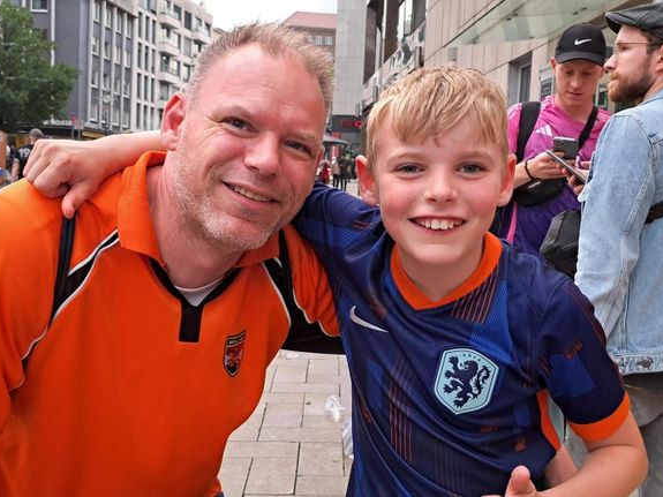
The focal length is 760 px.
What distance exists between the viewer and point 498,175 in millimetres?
1722

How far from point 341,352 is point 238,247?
596 millimetres

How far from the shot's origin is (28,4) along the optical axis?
60727 mm

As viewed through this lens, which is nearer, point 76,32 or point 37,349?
point 37,349

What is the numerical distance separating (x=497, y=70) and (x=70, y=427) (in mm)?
11968

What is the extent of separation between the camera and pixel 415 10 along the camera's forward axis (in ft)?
83.4

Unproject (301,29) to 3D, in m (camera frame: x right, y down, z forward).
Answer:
(-0.08, -0.58, 2.01)

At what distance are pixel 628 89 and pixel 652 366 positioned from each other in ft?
3.40

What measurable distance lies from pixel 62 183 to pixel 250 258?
492 millimetres

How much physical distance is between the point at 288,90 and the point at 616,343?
1.47 m

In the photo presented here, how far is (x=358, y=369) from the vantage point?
6.09ft

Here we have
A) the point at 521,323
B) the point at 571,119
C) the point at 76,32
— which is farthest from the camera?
the point at 76,32

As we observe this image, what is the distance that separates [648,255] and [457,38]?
11075 millimetres

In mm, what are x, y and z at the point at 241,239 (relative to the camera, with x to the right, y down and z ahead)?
(-214, -22, 1795)

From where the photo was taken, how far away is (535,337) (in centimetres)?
162

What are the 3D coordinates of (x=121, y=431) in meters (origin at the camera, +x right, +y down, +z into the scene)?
(-0.50, 0.43, 1.77)

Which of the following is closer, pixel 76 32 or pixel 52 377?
pixel 52 377

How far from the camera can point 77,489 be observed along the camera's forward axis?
5.91ft

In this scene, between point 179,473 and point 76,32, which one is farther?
point 76,32

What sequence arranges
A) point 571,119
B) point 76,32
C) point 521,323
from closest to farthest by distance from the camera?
point 521,323 < point 571,119 < point 76,32

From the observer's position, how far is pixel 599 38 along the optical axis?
363 centimetres

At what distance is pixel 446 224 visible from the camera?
5.46 feet

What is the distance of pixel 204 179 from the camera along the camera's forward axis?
71.3 inches
